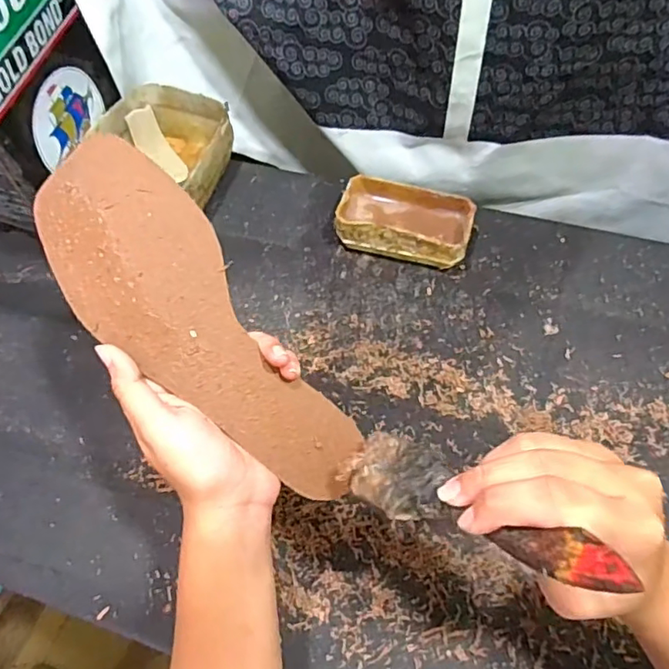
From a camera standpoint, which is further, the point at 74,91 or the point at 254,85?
the point at 254,85

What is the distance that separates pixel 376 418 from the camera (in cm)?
48.3

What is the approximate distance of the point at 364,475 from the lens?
0.952 ft

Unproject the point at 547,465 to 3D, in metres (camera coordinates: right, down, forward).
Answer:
(0.085, 0.052, 0.223)

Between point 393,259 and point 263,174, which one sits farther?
point 263,174

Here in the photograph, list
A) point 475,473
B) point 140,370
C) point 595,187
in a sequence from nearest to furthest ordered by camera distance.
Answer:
point 475,473, point 140,370, point 595,187

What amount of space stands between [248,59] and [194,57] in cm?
7.5

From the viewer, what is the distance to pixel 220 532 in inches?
11.33

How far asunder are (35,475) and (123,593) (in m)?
0.131

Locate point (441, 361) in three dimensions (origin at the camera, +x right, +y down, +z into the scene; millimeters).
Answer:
(101, 26, 529)

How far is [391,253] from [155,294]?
294mm

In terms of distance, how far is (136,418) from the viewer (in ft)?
0.925

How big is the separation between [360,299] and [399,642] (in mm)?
300

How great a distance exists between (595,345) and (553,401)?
0.069 metres

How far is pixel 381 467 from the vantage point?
291mm

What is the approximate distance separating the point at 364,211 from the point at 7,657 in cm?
106.4

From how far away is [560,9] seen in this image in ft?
1.807

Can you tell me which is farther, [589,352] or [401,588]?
[589,352]

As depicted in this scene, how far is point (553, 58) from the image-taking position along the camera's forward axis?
595 millimetres

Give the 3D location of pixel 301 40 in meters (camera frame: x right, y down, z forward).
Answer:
(-0.038, -0.339, 0.647)

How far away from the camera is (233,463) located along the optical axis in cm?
28.8

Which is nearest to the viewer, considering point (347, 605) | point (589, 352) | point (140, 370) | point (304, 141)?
point (140, 370)

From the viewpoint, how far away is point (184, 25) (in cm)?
76.0
